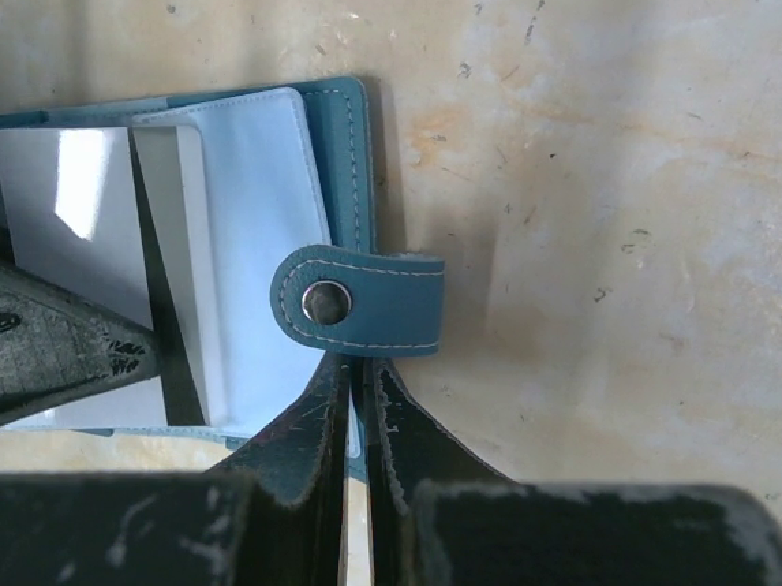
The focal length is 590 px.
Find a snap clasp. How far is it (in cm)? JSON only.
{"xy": [358, 302], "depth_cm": 11.7}
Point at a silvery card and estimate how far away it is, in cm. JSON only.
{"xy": [71, 204], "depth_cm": 16.0}
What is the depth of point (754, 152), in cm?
10.8
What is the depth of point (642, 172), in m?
0.116
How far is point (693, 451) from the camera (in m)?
0.127
